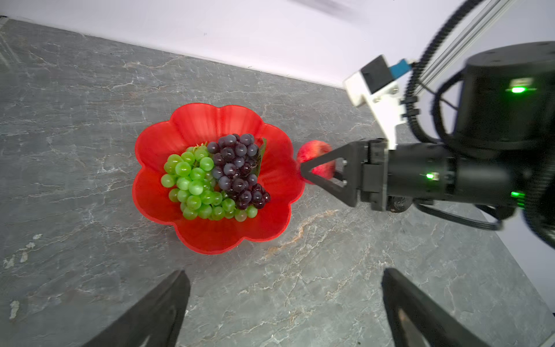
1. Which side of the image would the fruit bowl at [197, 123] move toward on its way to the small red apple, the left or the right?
Right
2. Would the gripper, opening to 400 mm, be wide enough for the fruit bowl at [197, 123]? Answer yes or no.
Yes
